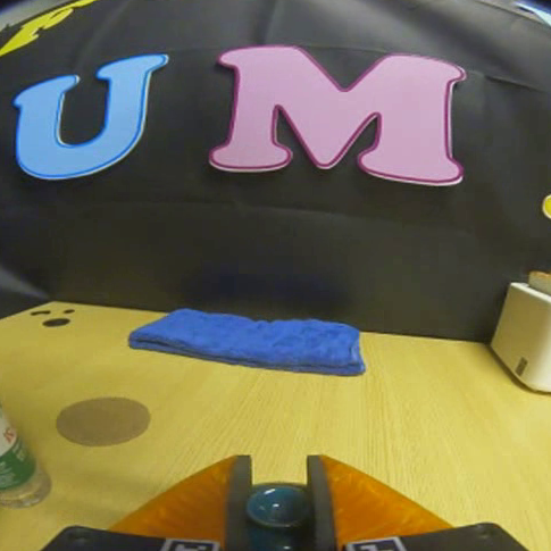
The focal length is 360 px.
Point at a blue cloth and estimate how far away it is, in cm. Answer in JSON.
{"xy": [307, 345], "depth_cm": 56.5}
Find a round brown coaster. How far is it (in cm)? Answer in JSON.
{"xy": [100, 423], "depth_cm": 35.1}
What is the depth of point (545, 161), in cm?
43.8
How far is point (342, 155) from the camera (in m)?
0.517
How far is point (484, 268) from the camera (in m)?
0.582
